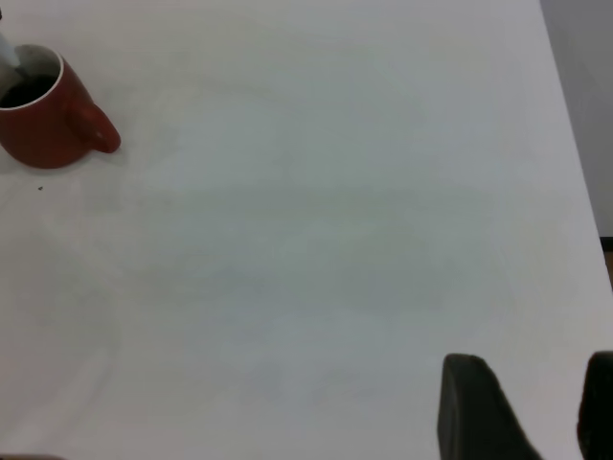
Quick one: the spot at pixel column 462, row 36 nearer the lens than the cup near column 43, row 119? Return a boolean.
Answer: False
